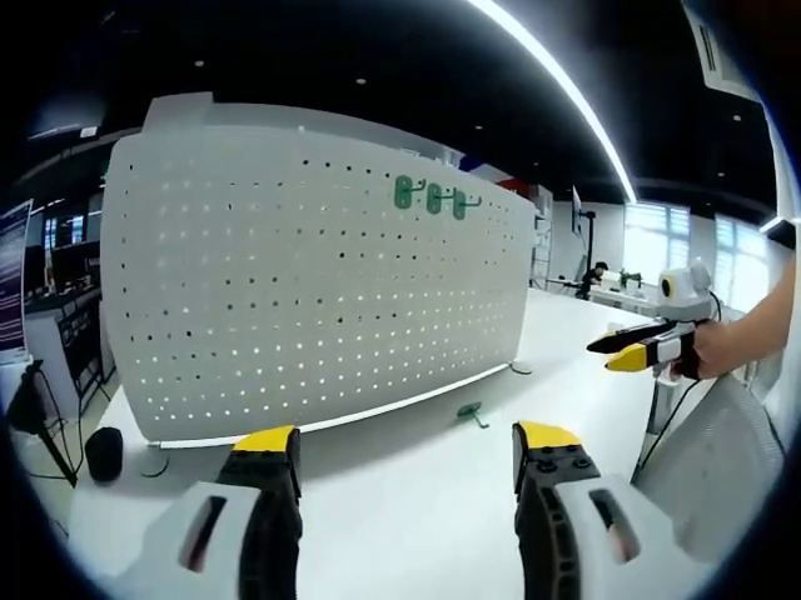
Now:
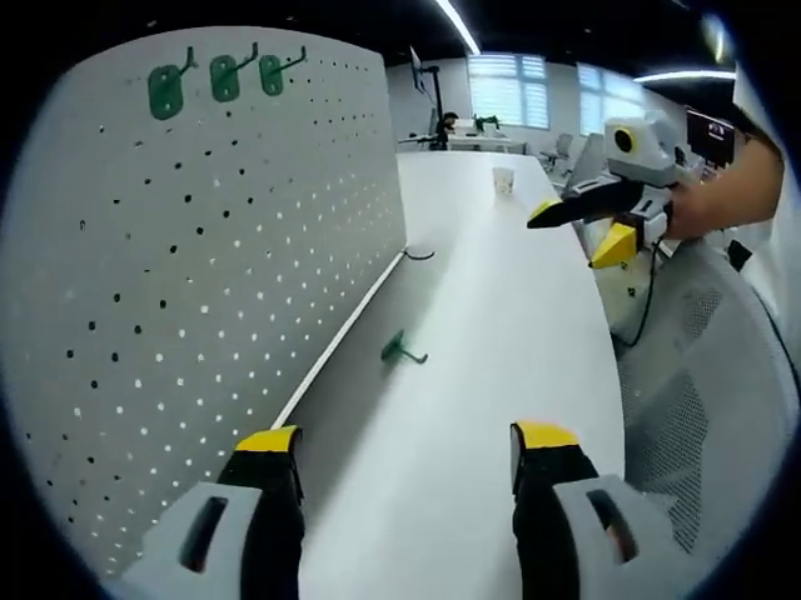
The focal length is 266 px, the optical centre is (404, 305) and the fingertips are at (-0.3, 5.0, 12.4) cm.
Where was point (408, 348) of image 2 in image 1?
[479, 416]
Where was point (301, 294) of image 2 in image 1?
[415, 349]
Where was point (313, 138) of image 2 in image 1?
[470, 255]
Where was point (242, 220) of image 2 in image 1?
[402, 286]
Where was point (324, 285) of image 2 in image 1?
[433, 354]
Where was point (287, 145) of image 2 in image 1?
[453, 254]
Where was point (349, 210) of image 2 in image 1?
[472, 315]
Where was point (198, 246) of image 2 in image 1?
[356, 285]
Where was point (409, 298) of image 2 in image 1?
[497, 391]
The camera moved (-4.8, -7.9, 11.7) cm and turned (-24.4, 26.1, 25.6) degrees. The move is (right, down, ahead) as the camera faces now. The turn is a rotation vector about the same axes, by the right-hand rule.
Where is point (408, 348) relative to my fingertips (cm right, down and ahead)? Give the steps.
Same point in image 1: (479, 416)
Lens distortion: too large to triangulate
Estimated depth: about 31.1 cm
Right of the camera = (x - centre x) * depth / focal length = (408 - 404) * 31.1 / 266 = 0.5 cm
Down from the camera = (y - centre y) * depth / focal length = (348 - 305) * 31.1 / 266 = 5.0 cm
From the fingertips = (right, down, depth) - fingertips = (0.5, 5.0, 31.1) - (-0.3, 5.0, 12.4) = (0.8, 0.0, 18.7) cm
Between the fingers? no
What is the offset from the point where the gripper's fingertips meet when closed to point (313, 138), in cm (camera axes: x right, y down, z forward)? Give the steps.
Same point in image 1: (470, 255)
Lens distortion: too large to triangulate
Estimated depth: about 21.6 cm
Right of the camera: about -9.1 cm
Down from the camera: about -16.8 cm
From the fingertips = (right, down, depth) - fingertips = (-9.1, -16.8, 21.6) - (-0.3, 5.0, 12.4) = (-8.8, -21.8, 9.2) cm
Between the fingers? no
